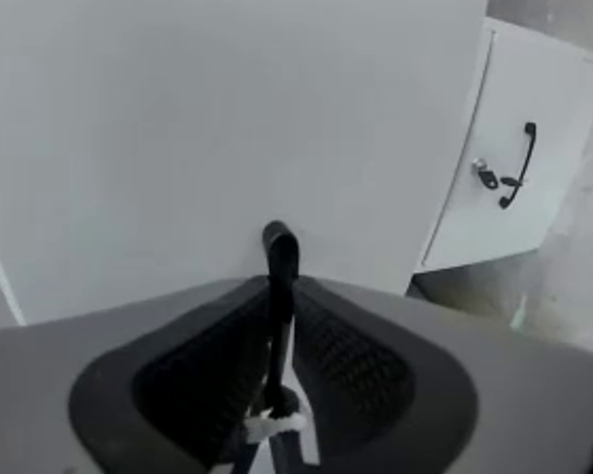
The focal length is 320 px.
Given the spot at pixel (549, 269) and the spot at pixel (574, 108), the farther one from the lens is the spot at pixel (549, 269).
From the lens, the spot at pixel (481, 293) is about 25.8 inches away.
The estimated depth of the spot at pixel (547, 115) from the camera is 13.0 inches.
The estimated depth of the spot at pixel (494, 70) from the camera is 10.8 inches.
